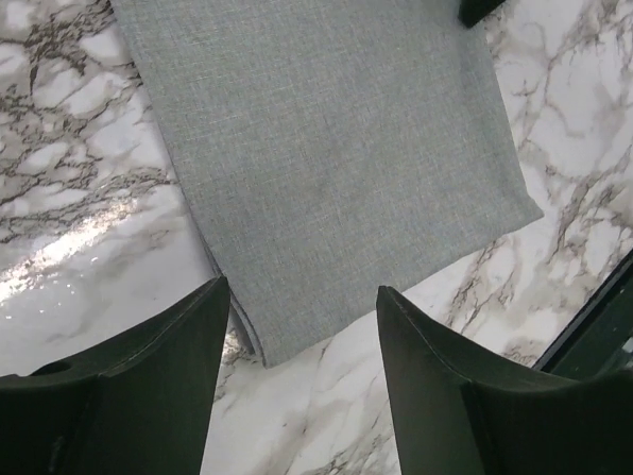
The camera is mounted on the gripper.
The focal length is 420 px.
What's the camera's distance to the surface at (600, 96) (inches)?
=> 15.0in.
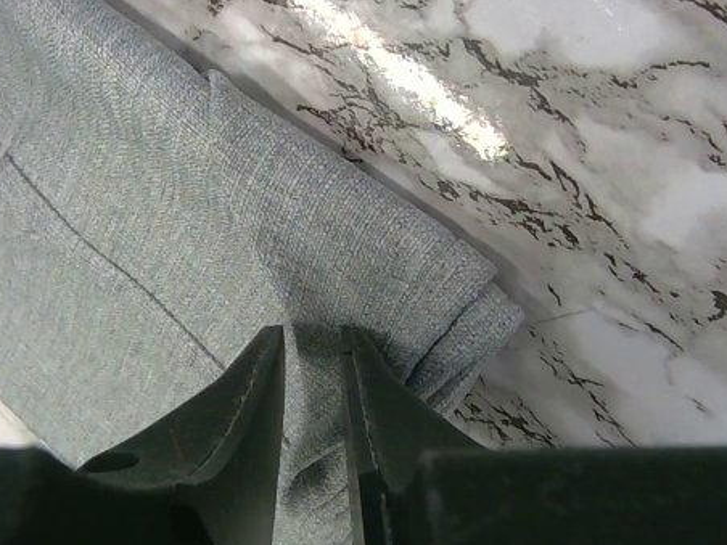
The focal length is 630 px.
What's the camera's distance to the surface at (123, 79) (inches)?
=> 5.9in.
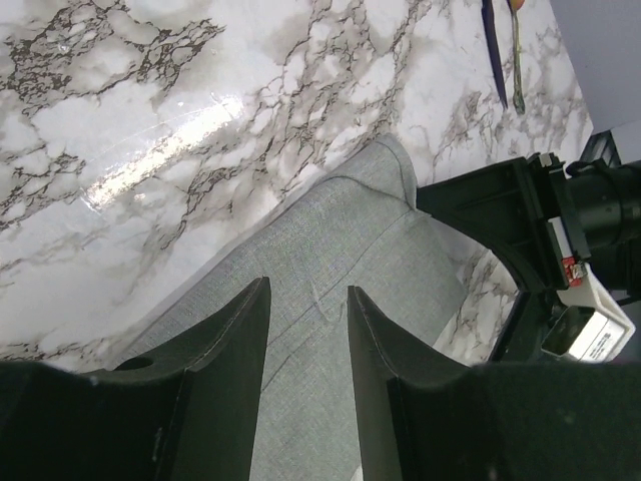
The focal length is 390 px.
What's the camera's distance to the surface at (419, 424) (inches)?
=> 1.9in.
